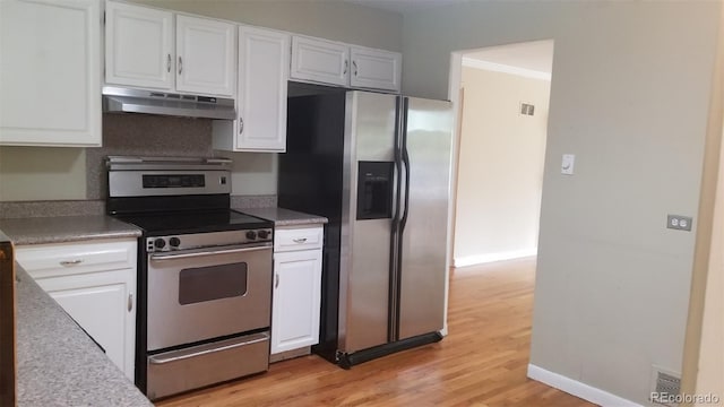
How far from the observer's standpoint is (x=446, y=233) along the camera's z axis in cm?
395

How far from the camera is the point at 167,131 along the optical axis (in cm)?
348

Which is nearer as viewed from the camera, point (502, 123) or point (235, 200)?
point (235, 200)

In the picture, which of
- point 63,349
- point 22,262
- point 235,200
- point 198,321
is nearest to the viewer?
point 63,349

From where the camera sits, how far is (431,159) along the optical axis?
3754 millimetres

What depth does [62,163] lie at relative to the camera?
3129 mm

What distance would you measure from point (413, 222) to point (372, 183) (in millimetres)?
418

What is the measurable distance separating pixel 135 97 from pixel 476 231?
4629 mm

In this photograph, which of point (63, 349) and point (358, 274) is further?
point (358, 274)

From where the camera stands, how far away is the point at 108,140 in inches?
129

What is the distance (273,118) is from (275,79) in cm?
24

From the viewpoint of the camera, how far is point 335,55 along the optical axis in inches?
155

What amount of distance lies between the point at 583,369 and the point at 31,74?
3290 mm

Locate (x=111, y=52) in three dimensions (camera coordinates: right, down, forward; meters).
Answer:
(-1.31, -0.79, 2.94)

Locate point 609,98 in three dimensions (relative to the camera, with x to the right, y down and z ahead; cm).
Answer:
(134, -57, 304)

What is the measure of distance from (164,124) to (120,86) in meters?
0.50

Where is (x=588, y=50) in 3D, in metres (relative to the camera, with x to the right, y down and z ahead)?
(1.26, -0.85, 3.11)

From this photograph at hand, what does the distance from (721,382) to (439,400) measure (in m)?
2.78

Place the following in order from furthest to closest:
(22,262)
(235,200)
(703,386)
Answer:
(235,200) > (22,262) > (703,386)

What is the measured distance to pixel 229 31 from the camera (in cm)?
333

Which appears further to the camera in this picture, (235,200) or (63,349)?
(235,200)

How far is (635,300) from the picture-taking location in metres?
2.96

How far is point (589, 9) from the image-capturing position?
10.2ft
